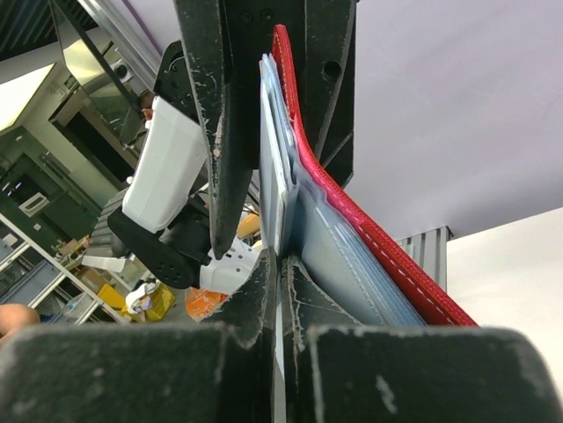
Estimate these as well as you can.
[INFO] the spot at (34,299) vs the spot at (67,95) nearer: spot at (34,299)
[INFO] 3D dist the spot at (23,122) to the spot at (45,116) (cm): 25
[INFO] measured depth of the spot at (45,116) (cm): 469
